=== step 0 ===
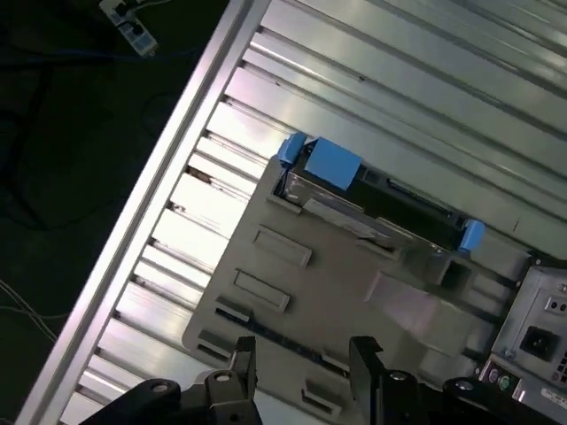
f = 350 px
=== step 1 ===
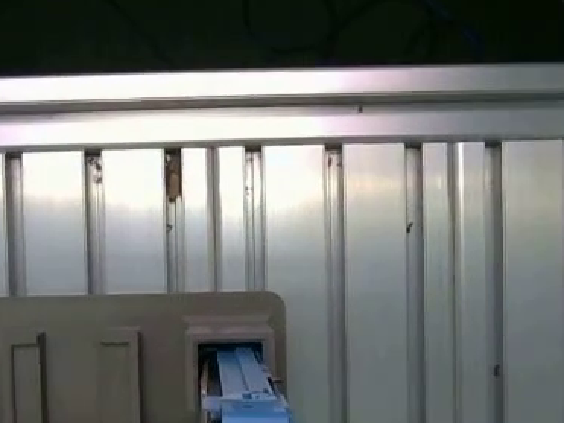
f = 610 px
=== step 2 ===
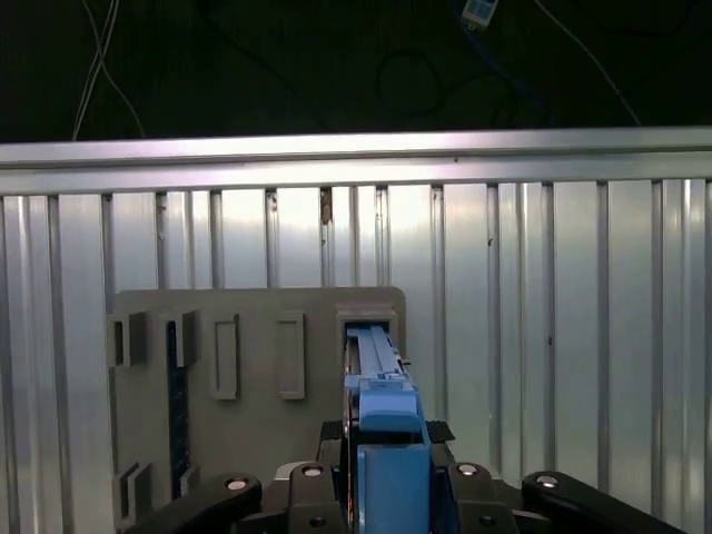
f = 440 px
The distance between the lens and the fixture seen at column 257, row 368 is 31.2 centimetres.
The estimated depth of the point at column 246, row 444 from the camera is 31.4 centimetres.
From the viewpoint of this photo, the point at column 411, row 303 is 32.0 centimetres away.
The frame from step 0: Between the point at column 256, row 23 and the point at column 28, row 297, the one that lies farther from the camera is the point at column 28, row 297.
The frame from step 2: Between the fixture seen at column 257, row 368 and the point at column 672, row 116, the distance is 133.3 centimetres.
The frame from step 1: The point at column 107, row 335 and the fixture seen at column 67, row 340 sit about 2.3 centimetres from each other.
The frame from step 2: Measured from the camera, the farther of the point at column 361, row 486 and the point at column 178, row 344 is the point at column 178, row 344.
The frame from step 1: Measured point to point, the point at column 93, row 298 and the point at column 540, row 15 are 118.5 centimetres apart.
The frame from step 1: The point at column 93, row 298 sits 28.3 centimetres from the camera.
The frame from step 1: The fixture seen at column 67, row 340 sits 27.9 centimetres from the camera.
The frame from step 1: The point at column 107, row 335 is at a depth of 27.3 centimetres.
